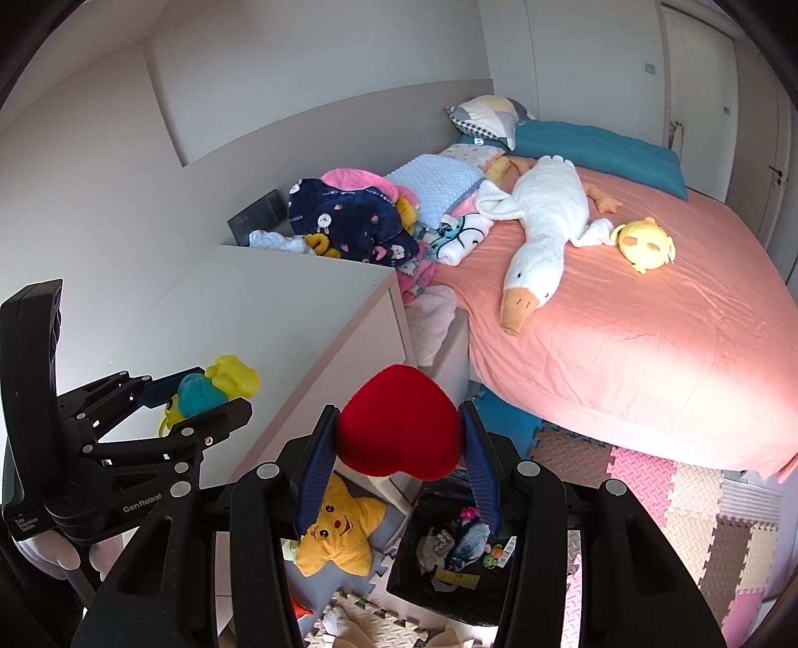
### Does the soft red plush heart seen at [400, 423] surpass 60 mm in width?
no

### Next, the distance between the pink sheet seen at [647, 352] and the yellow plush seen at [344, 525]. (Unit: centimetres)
93.6 cm

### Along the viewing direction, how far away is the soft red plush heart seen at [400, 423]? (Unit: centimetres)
10.5 cm

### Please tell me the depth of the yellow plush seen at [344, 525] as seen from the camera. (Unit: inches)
29.9 in

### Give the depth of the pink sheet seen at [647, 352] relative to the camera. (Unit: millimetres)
561 mm

